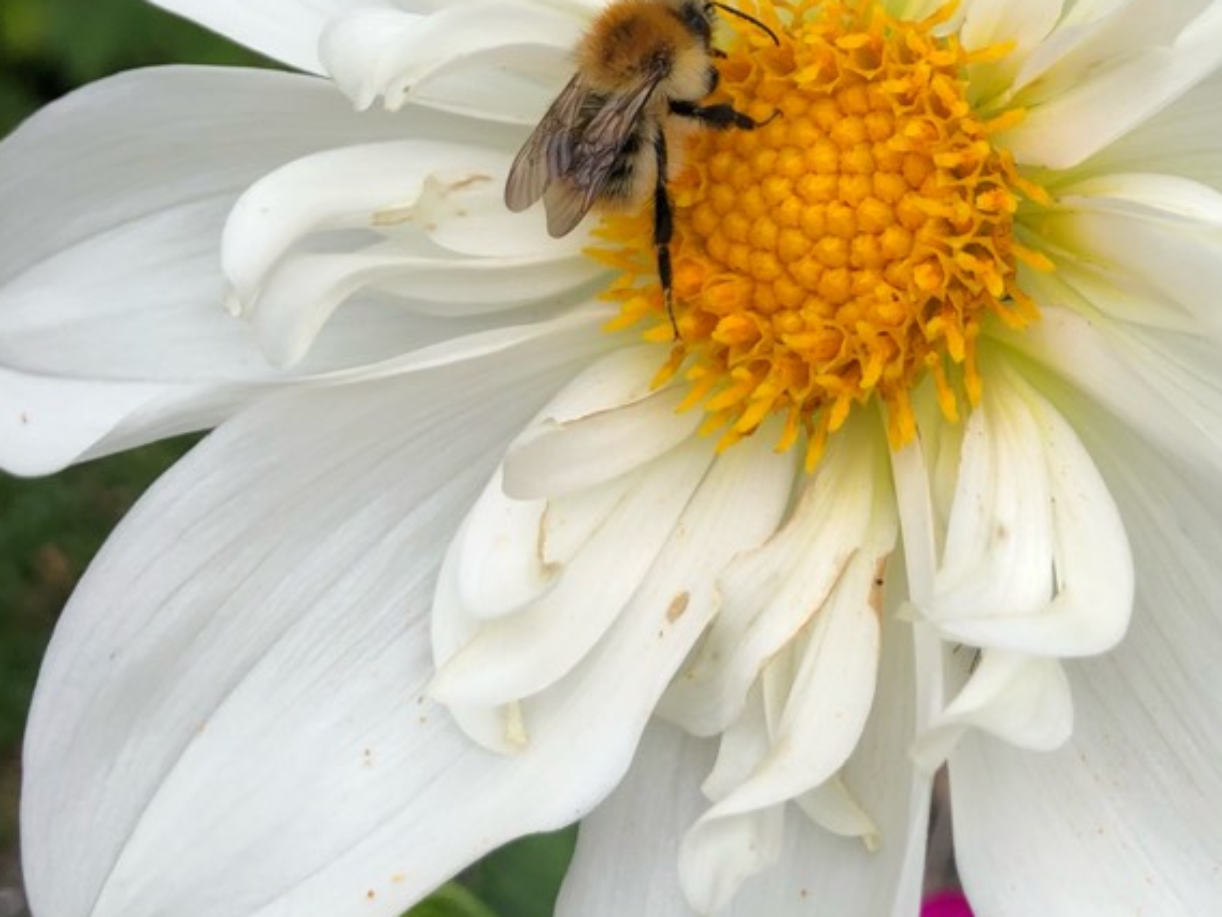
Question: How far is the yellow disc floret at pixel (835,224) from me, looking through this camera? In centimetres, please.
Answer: 12.9 cm.

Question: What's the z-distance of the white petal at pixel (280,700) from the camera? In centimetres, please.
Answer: 13.1 cm.

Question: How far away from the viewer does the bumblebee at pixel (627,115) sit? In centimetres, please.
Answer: 12.9 cm.

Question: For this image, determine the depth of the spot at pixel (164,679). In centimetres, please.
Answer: 13.0 cm.

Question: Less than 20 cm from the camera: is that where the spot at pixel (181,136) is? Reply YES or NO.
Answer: YES.

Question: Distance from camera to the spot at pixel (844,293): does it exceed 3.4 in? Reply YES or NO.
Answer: YES.

